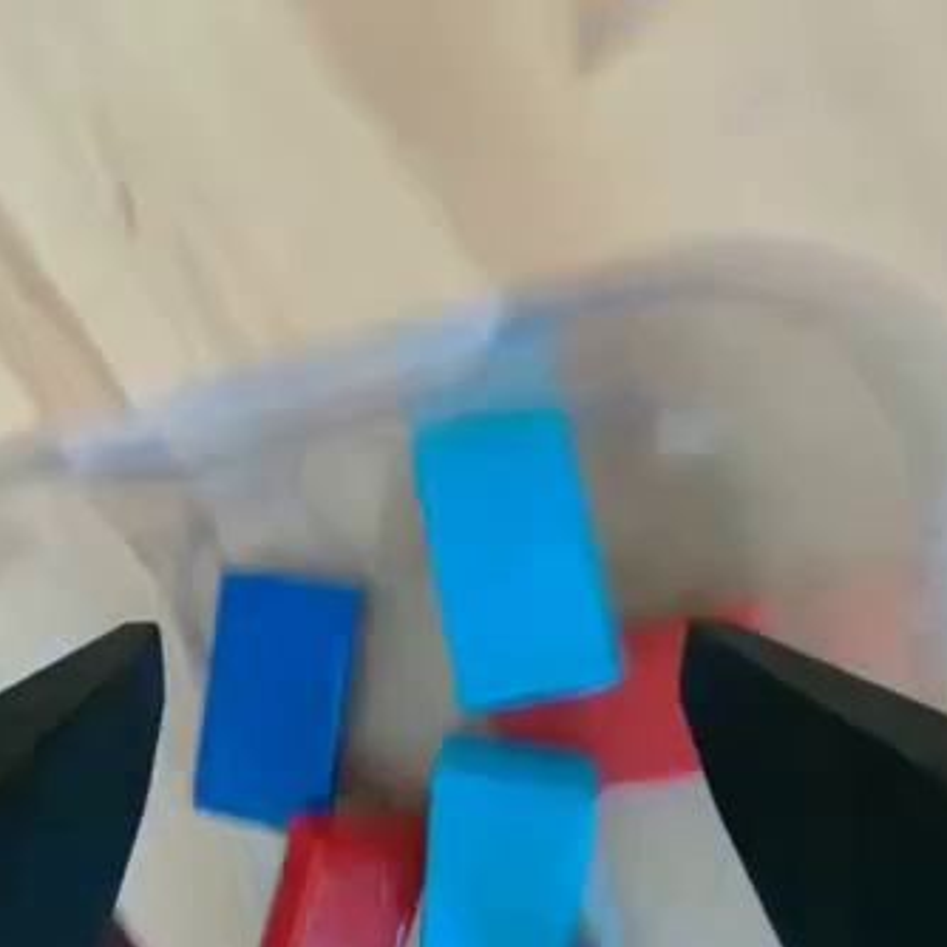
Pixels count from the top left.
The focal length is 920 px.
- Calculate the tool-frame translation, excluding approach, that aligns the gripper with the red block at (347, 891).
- left: 0.011 metres; down: 0.101 metres
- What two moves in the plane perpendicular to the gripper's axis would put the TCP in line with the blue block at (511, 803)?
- right: 0.024 metres; down: 0.073 metres
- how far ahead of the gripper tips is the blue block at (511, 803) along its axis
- approx. 0.066 metres
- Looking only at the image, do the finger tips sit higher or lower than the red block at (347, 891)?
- higher
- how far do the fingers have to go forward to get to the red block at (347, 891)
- approx. 0.070 metres
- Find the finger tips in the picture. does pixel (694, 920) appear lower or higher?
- lower
